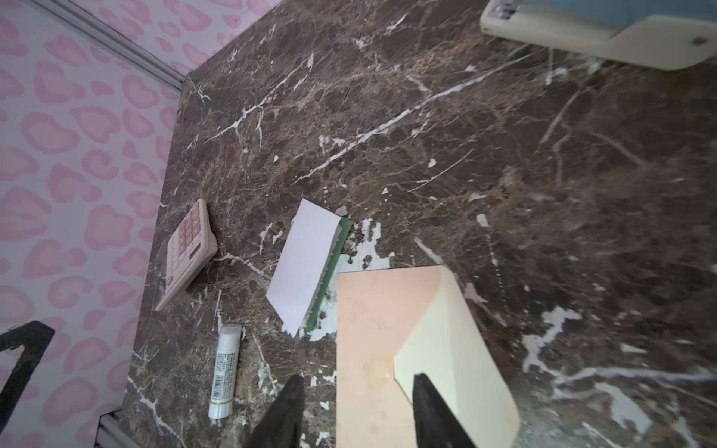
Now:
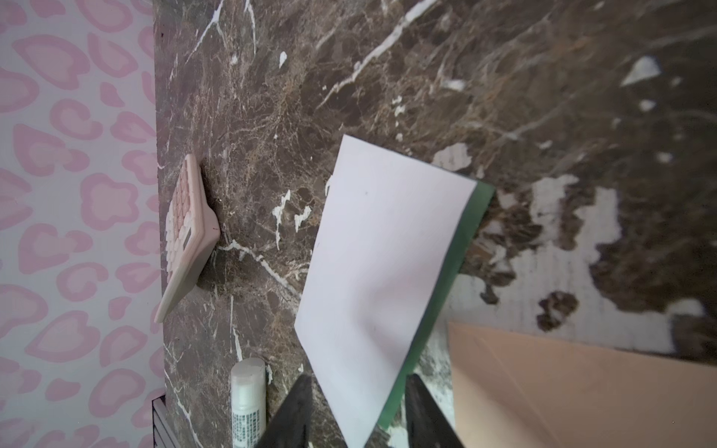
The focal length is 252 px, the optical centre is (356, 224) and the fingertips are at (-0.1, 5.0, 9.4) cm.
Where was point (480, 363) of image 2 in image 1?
[346, 286]
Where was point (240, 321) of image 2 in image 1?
[225, 305]
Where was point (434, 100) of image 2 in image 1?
[337, 190]
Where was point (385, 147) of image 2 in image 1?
[318, 205]
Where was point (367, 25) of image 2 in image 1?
[316, 156]
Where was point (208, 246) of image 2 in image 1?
[209, 256]
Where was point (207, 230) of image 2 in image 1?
[210, 245]
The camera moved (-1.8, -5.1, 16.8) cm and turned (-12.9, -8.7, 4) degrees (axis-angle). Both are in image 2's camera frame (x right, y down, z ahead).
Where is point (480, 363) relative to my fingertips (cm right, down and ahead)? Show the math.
Match in image 1: (346, 286)
Lens distortion: small
With the camera's turn undone = (346, 286) rotated by (12.9, 8.7, -4) degrees = (387, 227)
Parallax in y = 227 - 363 = -136 px
Pixels from centre = 227 - 224 = 3 px
Depth = (focal length · move down - pixels from centre · move ahead) / parallax = (252 · (-5.1) - 3 · 16.8) / (-136) = (-1285.2 - 50.4) / (-136) = -1335.6 / (-136) = 9.8 cm
Right of the camera ≈ 4.9 cm
Down from the camera ≈ 5.1 cm
From the fingertips = (right, down, depth) - fingertips = (4.9, 5.1, 9.8) - (-0.1, 5.0, 9.4) = (5.0, 0.1, 0.4) cm
Between the fingers? maybe
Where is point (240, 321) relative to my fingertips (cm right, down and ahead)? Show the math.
Match in image 1: (225, 305)
Lens distortion: small
With the camera's turn undone = (225, 305) rotated by (12.9, 8.7, -4) degrees = (278, 249)
Parallax in y = 249 - 321 = -72 px
Pixels from centre = 249 - 224 = 25 px
Depth = (focal length · move down - pixels from centre · move ahead) / parallax = (252 · (-5.1) - 25 · 16.8) / (-72) = (-1285.2 - 420) / (-72) = -1705.2 / (-72) = 23.7 cm
Right of the camera ≈ -11.0 cm
Down from the camera ≈ 8.6 cm
From the fingertips = (right, down, depth) - fingertips = (-11.0, 8.6, 23.7) - (-0.1, 5.0, 9.4) = (-10.9, 3.6, 14.3) cm
Between the fingers? no
